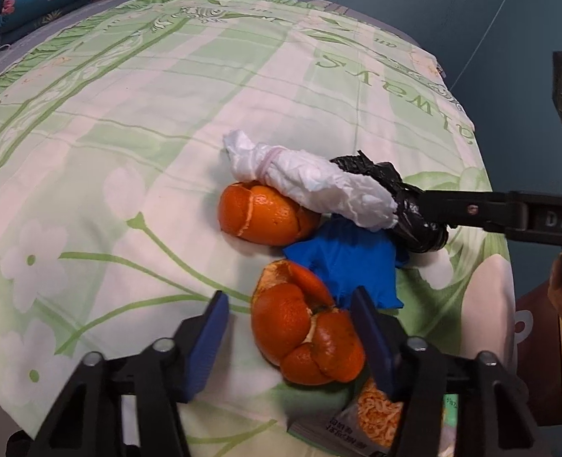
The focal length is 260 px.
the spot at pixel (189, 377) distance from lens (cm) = 6.5
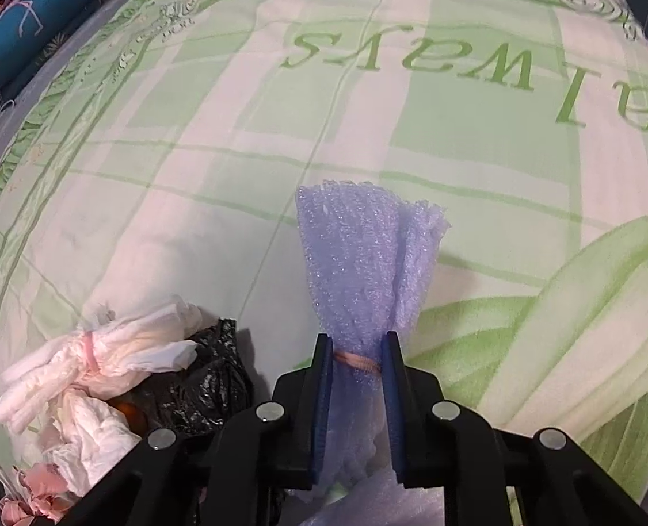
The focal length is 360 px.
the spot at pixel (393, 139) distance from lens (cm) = 21.5
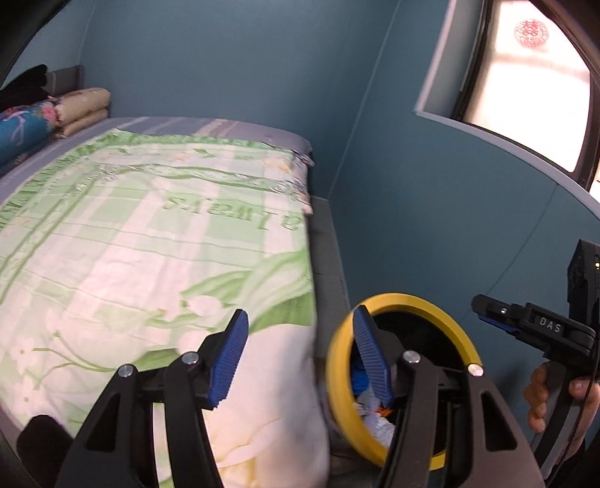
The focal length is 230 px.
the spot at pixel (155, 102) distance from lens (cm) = 125.5
